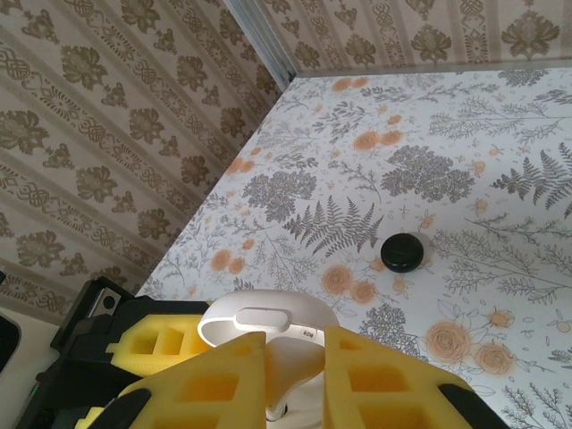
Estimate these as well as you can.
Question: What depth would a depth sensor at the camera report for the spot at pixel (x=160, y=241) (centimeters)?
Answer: I'd say 73.4 cm.

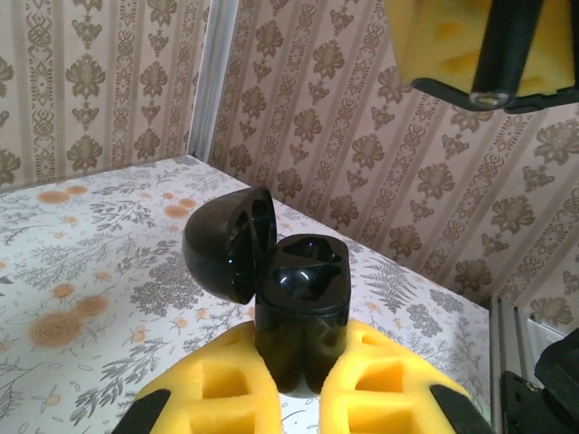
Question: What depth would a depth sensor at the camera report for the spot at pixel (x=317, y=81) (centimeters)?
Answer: I'd say 70.6 cm.

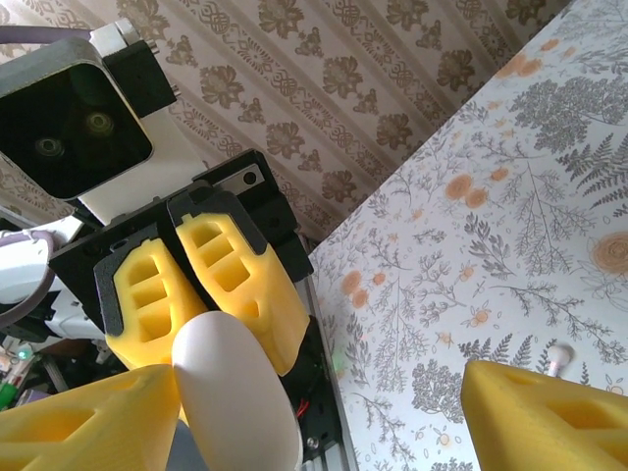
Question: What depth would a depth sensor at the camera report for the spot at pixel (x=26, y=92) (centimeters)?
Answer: I'd say 11.3 cm.

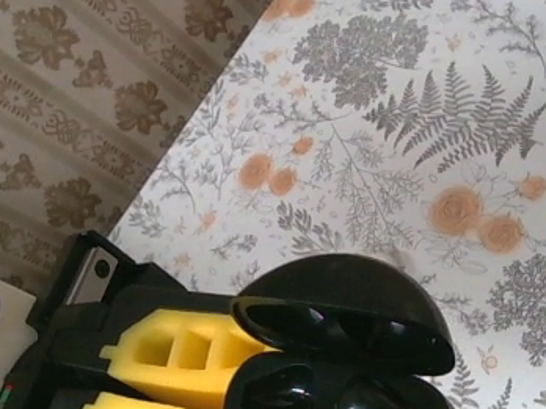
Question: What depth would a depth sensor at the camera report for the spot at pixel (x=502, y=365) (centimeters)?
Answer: I'd say 38.5 cm.

